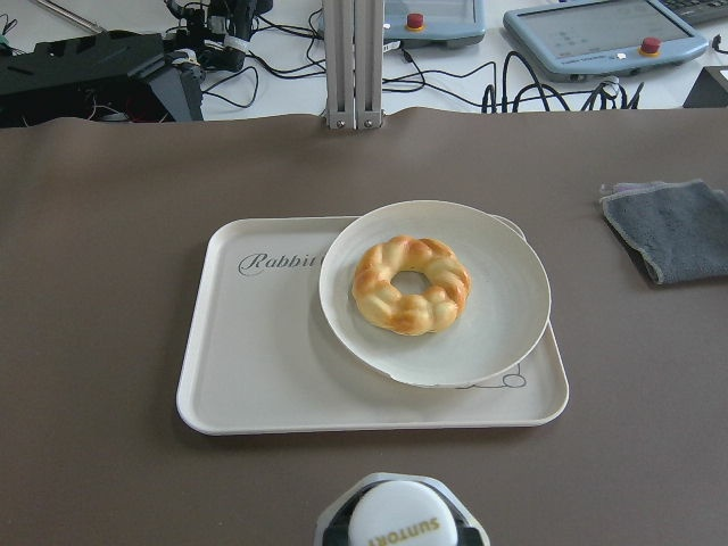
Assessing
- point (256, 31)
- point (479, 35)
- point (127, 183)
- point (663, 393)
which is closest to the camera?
point (663, 393)

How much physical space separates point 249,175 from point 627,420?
0.438 meters

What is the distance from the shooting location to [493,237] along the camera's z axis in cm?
50.6

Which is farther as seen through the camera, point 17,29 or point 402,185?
point 17,29

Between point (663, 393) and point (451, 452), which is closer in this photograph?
point (451, 452)

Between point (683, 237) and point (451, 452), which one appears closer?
point (451, 452)

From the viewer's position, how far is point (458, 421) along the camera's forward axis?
1.340ft

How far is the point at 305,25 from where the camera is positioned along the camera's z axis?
3.327ft

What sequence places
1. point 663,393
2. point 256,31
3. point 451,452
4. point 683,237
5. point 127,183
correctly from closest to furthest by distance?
point 451,452
point 663,393
point 683,237
point 127,183
point 256,31

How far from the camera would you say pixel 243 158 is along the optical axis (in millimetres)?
606

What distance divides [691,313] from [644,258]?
0.064 metres

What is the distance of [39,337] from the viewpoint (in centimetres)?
45.8

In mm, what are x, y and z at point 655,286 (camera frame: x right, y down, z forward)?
(272, 9, 493)

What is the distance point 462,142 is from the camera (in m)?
0.625

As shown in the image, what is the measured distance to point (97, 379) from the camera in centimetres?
43.3

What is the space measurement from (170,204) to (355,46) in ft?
0.847

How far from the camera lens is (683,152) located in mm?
613

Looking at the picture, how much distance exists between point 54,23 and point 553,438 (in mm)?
1160

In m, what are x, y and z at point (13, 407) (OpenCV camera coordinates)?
(-0.279, 0.105, 0.417)

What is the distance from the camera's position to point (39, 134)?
63.1 centimetres

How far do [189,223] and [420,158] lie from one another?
264mm

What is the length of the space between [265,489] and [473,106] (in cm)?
67.7

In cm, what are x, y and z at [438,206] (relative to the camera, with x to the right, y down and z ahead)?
(7.3, -6.8, 52.0)
